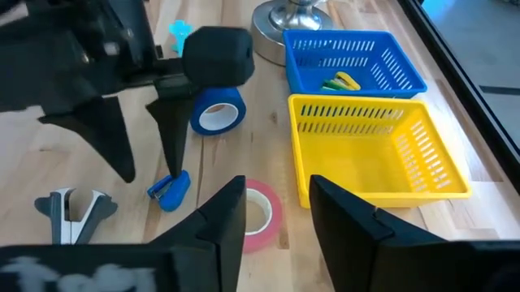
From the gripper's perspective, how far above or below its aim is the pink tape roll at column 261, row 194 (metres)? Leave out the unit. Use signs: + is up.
-0.071

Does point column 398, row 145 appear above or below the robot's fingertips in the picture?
above

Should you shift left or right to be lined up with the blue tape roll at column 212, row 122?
left

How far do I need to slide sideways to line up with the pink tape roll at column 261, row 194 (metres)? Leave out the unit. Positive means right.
-0.008

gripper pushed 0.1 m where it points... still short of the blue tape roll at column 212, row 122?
yes

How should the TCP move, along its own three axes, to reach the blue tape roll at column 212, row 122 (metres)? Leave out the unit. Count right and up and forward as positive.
-0.062, -0.023, 0.186

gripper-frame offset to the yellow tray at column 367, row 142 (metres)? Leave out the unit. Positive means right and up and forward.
0.120, -0.052, 0.203

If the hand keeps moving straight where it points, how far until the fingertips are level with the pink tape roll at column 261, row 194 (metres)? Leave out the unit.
0.116

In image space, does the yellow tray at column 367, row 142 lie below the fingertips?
no

